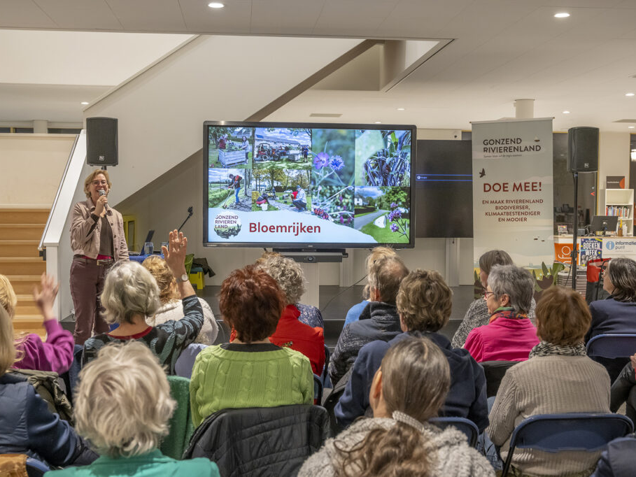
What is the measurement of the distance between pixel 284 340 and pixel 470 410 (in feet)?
3.31

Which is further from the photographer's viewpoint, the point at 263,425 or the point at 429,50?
the point at 429,50

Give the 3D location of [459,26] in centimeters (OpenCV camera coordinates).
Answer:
(126, -188, 549)

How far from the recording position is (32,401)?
1.81 meters

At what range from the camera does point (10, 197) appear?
10.7m

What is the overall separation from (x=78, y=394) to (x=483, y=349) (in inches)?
79.4

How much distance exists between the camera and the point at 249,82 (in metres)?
7.44

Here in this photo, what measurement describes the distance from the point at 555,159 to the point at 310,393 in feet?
40.1

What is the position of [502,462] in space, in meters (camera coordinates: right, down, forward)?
(0.70, 0.85, 2.34)

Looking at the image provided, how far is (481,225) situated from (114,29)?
177 inches

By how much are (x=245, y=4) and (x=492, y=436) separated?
3.89m

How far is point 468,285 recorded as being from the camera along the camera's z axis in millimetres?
10242

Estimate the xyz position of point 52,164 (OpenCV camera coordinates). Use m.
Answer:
(-4.55, -1.27, 10.68)

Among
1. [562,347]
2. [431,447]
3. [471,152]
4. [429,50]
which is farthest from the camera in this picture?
[471,152]

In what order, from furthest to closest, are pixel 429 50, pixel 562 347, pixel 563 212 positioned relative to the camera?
pixel 563 212 > pixel 429 50 > pixel 562 347

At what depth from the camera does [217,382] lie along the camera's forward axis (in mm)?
2057

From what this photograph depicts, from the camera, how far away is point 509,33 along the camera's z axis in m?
5.77

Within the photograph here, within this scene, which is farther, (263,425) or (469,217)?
(469,217)

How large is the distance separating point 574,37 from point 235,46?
3.81 metres

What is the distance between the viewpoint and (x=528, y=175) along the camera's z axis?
7.11m

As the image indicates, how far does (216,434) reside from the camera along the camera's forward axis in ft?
6.08

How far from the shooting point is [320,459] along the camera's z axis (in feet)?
4.28

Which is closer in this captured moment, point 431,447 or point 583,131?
point 431,447
